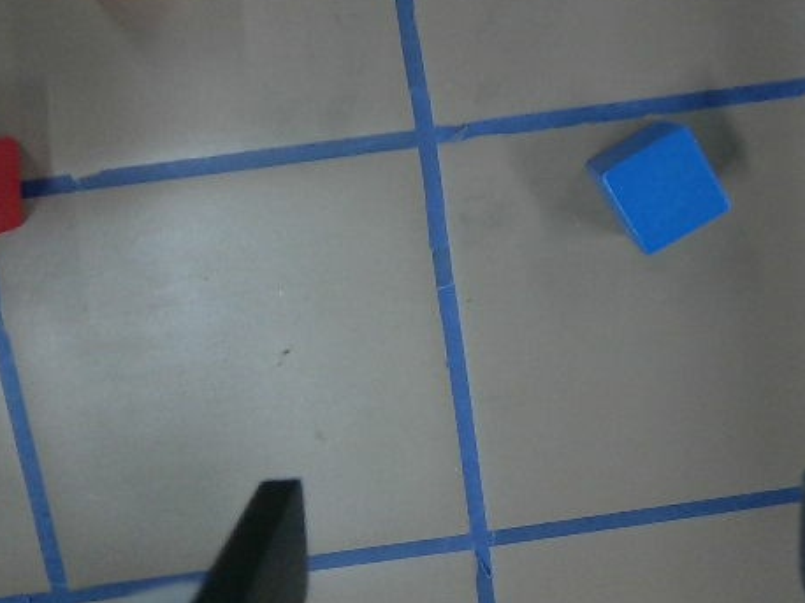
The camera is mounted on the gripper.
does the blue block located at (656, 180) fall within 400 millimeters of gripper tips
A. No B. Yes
B
